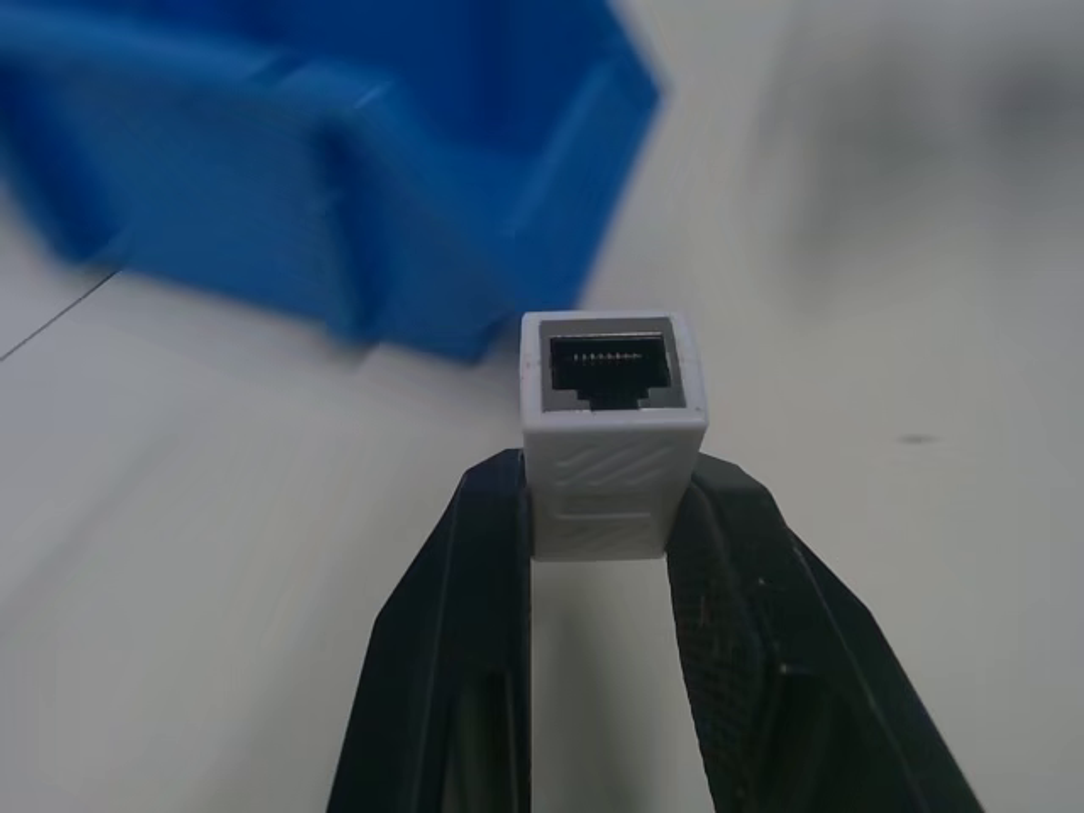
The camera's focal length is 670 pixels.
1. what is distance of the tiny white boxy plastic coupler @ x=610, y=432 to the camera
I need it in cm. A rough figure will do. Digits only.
8
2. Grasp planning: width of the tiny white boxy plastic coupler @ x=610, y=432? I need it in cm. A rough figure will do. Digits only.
2
